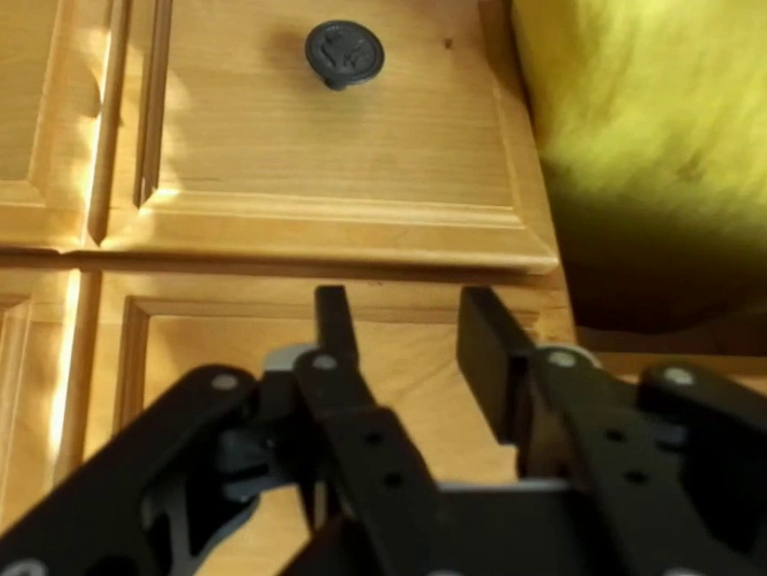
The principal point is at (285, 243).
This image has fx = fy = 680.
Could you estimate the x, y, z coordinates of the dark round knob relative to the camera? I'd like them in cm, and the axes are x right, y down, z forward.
(2.3, -7.5, 26.1)
